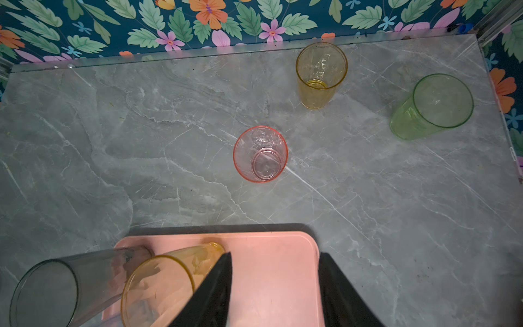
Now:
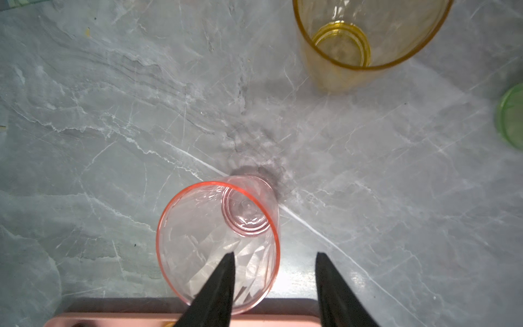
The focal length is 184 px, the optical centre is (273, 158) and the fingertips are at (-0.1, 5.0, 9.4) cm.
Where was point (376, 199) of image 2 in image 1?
[336, 163]
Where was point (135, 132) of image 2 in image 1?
[205, 124]
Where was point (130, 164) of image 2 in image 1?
[198, 141]
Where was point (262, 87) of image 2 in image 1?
[278, 106]
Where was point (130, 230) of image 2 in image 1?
[190, 180]
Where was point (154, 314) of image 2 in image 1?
[198, 234]
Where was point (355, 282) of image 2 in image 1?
[326, 211]
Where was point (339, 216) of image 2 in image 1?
[317, 172]
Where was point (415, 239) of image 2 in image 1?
[358, 185]
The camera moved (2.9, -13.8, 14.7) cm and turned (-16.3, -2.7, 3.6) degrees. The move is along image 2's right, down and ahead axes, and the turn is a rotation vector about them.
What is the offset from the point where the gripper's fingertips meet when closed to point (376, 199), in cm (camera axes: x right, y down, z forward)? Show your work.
Match in image 1: (336, 163)
Lens distortion: small
With the camera's turn undone = (336, 163) rotated by (16.3, 2.7, -3.6) degrees = (347, 105)
Disparity in y = 105 - 199 = -94 px
Pixels from centre = 105 - 158 = -53 px
Depth = (focal length * move down - pixels from centre * move ahead) / disparity = (184 * (-13.8) - (-53) * 14.7) / (-94) = (-2539.2 - (-779.1)) / (-94) = -1760.1 / (-94) = 18.7 cm
Right of the camera ~ 10.4 cm
Down from the camera ~ 3.9 cm
From the fingertips = (right, down, depth) - fingertips = (10.4, 3.9, 18.7) - (-0.1, 5.0, 9.4) = (10.5, -1.1, 9.3) cm
Would the fingertips close on that exact spot? no
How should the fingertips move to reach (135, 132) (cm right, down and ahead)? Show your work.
Match in image 1: (205, 124)
Lens distortion: small
With the camera's turn undone = (205, 124) rotated by (16.3, 2.7, -3.6) degrees = (205, 71)
Disparity in x = 205 - 135 = 70 px
Pixels from centre = 205 - 273 = -68 px
Depth = (focal length * move right - pixels from centre * move ahead) / disparity = (184 * 2.9 - (-68) * 14.7) / 70 = (533.6 - (-999.6)) / 70 = 1533.2 / 70 = 21.9 cm
Right of the camera ~ -16.5 cm
Down from the camera ~ -2.9 cm
From the fingertips = (right, down, depth) - fingertips = (-16.5, -2.9, 21.9) - (-0.1, 5.0, 9.4) = (-16.4, -7.9, 12.5) cm
Would the fingertips close on that exact spot? no
